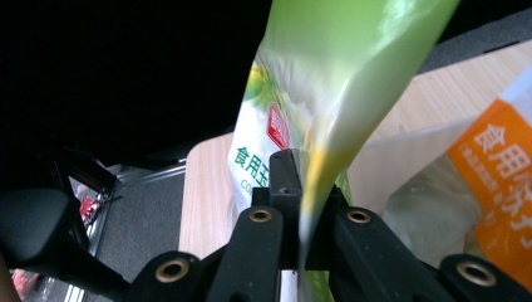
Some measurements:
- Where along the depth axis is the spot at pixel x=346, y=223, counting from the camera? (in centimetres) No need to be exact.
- Depth: 7 cm.
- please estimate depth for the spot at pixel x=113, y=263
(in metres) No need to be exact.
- Looks like 1.06 m.
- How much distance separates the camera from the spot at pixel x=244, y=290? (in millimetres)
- Around 48 mm.
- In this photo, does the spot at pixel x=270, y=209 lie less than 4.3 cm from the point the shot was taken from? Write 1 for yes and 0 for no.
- 0
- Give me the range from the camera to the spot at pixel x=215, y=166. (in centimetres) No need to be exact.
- Somewhere near 33 cm.
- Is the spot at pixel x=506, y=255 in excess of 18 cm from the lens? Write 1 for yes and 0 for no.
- 0
